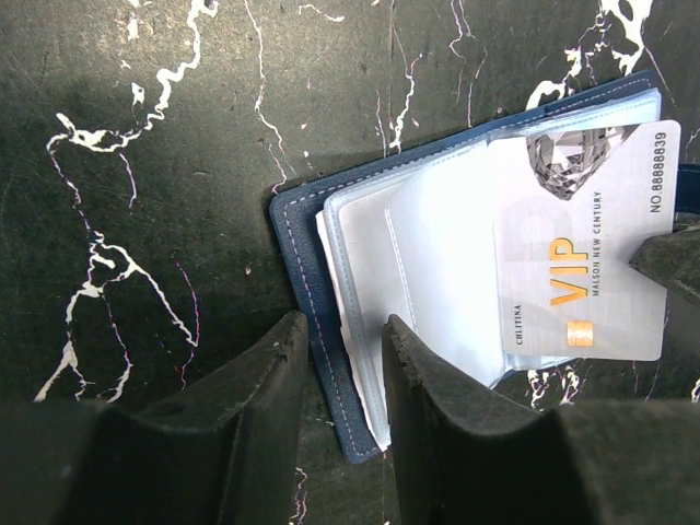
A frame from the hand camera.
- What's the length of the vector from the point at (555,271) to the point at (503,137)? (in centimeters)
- It's about 5.0 cm.
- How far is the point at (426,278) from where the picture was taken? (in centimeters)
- It's about 15.7 cm away.
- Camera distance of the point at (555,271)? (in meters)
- That's 0.165 m.
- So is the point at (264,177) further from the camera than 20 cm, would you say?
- No
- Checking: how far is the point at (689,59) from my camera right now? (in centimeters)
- I'd estimate 19.2 cm.
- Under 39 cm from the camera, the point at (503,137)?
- Yes
